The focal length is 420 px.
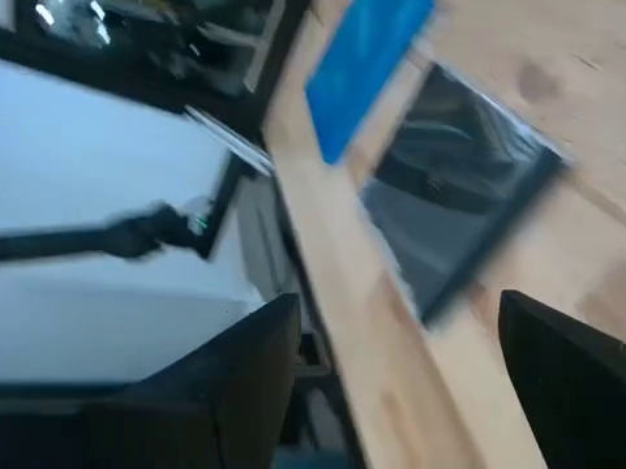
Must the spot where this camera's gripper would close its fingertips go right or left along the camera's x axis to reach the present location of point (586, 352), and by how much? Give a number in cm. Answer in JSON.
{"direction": "right", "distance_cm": 2.2}

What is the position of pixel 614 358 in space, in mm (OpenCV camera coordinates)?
(49, 20, 62)

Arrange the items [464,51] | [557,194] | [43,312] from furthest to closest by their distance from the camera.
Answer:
[43,312]
[464,51]
[557,194]

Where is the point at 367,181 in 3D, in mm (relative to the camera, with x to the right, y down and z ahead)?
(45, -43, 344)

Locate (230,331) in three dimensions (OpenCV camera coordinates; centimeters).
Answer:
(-1.6, 1.9, 8.3)

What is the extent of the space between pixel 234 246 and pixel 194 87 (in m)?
2.971

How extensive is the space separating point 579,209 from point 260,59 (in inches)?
22.14

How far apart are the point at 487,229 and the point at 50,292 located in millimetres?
3190

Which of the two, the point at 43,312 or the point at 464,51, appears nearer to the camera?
the point at 464,51

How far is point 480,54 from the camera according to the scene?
0.259 metres

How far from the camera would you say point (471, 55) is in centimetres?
26.6

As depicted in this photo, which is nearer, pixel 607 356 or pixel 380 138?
pixel 607 356

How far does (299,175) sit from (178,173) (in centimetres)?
322.5

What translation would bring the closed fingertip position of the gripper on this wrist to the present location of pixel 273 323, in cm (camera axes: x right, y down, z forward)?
(-3.1, -0.1, -2.2)

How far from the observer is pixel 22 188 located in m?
3.047

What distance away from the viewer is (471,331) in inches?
8.82

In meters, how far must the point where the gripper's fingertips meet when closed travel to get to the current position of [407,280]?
0.172

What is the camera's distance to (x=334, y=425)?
33.1 cm

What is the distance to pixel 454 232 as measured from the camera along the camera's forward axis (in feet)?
0.791

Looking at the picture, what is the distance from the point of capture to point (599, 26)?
0.610ft

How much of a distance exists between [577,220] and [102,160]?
3.564 m

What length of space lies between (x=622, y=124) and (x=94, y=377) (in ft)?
11.735

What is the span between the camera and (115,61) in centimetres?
58.0

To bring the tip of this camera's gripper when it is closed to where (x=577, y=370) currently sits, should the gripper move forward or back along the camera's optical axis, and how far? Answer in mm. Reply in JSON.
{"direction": "back", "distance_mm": 40}

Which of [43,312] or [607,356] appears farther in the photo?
[43,312]

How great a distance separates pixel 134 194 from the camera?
132.36 inches

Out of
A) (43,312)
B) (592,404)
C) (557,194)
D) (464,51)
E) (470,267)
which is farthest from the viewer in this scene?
(43,312)
